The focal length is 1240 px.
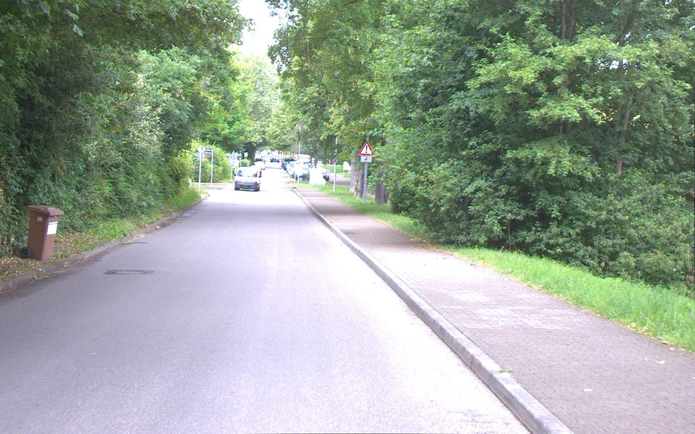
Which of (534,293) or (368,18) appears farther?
(368,18)

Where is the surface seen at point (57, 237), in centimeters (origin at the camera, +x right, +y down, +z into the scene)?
(-501, 43, 2155)

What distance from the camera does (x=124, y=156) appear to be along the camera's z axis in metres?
27.5

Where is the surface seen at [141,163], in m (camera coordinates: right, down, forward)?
(-5.47, -1.32, 33.31)

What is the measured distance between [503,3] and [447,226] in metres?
5.96

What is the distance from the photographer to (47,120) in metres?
22.3

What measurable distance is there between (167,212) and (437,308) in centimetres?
2899

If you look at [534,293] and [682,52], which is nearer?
[534,293]

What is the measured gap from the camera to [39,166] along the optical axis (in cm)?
2184

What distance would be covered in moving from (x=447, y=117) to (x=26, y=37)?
16.9 metres

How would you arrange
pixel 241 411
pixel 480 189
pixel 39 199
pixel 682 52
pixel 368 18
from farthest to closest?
pixel 368 18
pixel 480 189
pixel 682 52
pixel 39 199
pixel 241 411

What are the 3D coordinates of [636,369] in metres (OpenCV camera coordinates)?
(2.37, 1.27, 10.07)

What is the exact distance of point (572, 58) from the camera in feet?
83.1

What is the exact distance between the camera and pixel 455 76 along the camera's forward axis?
92.2 feet

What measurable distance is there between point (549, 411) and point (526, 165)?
19.7m

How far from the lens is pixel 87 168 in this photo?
24.9m

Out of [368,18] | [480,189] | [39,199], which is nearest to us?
[39,199]

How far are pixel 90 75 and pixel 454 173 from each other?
30.7 feet

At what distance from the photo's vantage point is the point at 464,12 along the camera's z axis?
93.7ft

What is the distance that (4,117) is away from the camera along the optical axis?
60.3 ft

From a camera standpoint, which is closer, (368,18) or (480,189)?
(480,189)

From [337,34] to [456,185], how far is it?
24.4m

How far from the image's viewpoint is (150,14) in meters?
17.9
